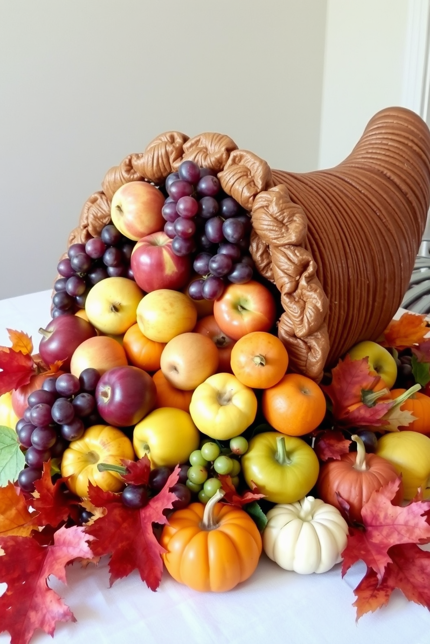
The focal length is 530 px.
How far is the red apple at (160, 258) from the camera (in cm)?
78.0
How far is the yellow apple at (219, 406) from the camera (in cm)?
66.7
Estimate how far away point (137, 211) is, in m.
0.796
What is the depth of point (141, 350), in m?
0.777
